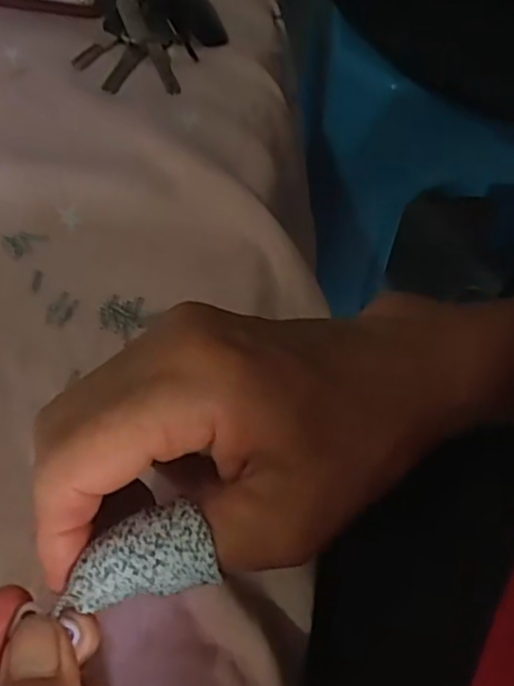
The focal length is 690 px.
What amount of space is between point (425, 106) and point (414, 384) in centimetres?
28.0

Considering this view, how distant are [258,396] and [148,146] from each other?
0.214m

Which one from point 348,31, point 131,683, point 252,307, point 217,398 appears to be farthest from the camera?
point 348,31

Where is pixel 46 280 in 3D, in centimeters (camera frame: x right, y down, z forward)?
(-9.7, -2.9, 31.8)

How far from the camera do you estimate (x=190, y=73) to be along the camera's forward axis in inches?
15.72

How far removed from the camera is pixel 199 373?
0.581ft

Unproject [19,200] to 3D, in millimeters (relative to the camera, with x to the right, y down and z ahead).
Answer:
(-118, -70, 342)

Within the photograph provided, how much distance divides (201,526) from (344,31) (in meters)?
0.364

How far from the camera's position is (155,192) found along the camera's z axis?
340 millimetres

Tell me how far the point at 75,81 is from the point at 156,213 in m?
0.119

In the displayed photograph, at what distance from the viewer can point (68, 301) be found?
0.314m

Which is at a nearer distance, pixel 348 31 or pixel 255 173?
pixel 255 173

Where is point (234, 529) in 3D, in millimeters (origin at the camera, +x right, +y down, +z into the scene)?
(-6, 51, 188)

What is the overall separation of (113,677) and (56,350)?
0.134 metres

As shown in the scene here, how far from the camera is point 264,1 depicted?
44.6cm

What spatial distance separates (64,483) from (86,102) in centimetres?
26.7

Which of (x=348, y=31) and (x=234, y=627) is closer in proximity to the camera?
(x=234, y=627)

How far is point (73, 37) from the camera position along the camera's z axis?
16.44 inches

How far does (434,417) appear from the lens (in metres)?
0.211

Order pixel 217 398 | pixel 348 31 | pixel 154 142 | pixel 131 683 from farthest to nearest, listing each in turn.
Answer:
pixel 348 31, pixel 154 142, pixel 131 683, pixel 217 398

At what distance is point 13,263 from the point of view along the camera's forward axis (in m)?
0.323

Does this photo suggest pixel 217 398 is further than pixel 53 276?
No

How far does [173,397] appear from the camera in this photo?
0.175 meters
